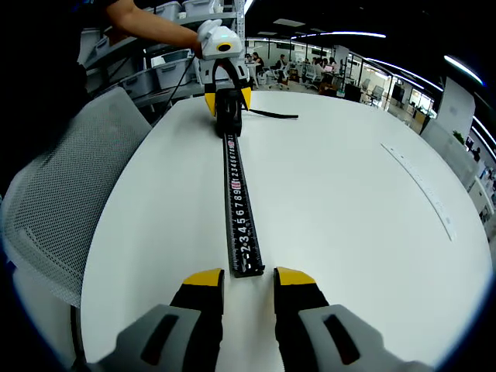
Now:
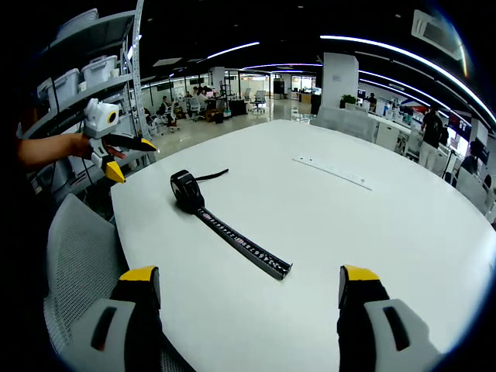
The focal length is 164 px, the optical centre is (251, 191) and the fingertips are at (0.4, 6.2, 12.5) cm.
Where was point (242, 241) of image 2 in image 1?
[239, 188]
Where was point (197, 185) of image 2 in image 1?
[239, 106]
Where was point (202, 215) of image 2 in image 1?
[227, 142]
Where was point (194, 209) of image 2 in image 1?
[224, 133]
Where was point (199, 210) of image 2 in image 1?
[229, 136]
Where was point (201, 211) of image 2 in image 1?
[230, 138]
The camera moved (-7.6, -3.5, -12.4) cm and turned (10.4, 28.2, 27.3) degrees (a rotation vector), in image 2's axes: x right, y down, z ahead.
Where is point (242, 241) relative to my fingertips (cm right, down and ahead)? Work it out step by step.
Same point in image 1: (239, 188)
Lens distortion: small
Corrected for the turn = (239, 188) rotated by (-10.4, -28.2, -27.3) degrees = (157, 248)
Shift in x = 157 - 242 = -85 px
Pixels from centre = 157 - 251 = -94 px
Depth = (focal length * move right - pixels from centre * move ahead) / shift = (164 * (-7.6) - (-94) * (-12.4)) / (-85) = (-1246.4 - 1165.6) / (-85) = -2412 / (-85) = 28.4 cm
Right of the camera ≈ -1.5 cm
Down from the camera ≈ 9.0 cm
From the fingertips = (right, down, depth) - fingertips = (-1.5, 9.0, 28.4) - (0.4, 6.2, 12.5) = (-1.9, 2.8, 15.9) cm
Between the fingers? no
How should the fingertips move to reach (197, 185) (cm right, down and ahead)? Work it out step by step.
Same point in image 1: (239, 106)
Lens distortion: small
Corrected for the turn = (239, 106) rotated by (-10.4, -28.2, -27.3) degrees = (114, 163)
Shift in x = 114 - 197 = -83 px
Pixels from centre = 114 - 251 = -137 px
Depth = (focal length * move right - pixels from centre * move ahead) / shift = (164 * (-7.6) - (-137) * (-12.4)) / (-83) = (-1246.4 - 1698.8) / (-83) = -2945.2 / (-83) = 35.5 cm
Right of the camera ≈ -12.1 cm
Down from the camera ≈ -1.3 cm
From the fingertips = (right, down, depth) - fingertips = (-12.1, -1.3, 35.5) - (0.4, 6.2, 12.5) = (-12.5, -7.5, 23.0) cm
Between the fingers? no
